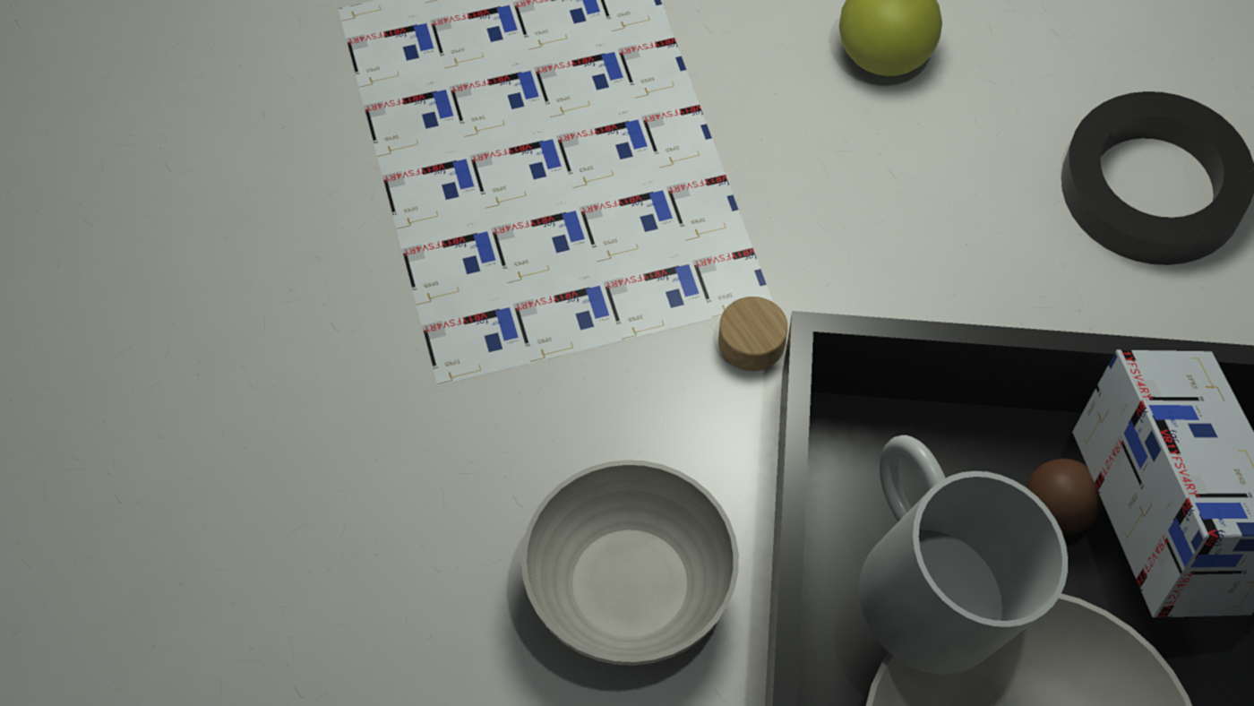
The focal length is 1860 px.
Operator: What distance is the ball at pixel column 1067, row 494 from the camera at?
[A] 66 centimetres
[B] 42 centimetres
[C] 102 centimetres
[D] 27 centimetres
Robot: C
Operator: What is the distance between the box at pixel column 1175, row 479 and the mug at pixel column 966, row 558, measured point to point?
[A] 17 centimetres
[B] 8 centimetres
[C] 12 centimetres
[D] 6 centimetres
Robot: C
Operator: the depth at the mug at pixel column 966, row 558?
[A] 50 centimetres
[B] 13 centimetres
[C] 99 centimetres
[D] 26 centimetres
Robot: C
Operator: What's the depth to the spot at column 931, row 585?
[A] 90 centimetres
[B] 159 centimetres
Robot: A
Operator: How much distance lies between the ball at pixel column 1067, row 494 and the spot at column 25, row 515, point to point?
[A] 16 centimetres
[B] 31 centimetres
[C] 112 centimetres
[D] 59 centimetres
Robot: D
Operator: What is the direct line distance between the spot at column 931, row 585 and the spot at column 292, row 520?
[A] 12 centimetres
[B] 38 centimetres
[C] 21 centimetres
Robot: B
